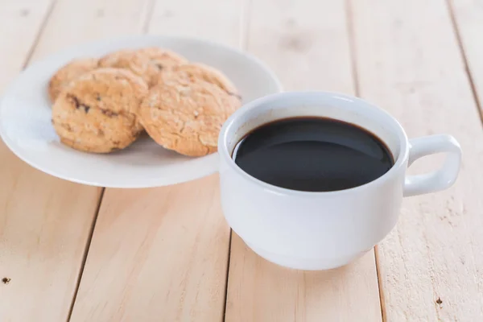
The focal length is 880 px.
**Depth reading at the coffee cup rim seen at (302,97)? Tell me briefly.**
Around 0.426 m.

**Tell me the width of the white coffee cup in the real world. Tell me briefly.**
Something like 0.078 m.

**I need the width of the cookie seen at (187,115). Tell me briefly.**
Probably around 0.054 m.

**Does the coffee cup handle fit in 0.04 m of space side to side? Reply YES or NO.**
YES.

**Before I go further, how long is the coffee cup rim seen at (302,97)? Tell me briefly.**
Around 0.086 m, longest side.

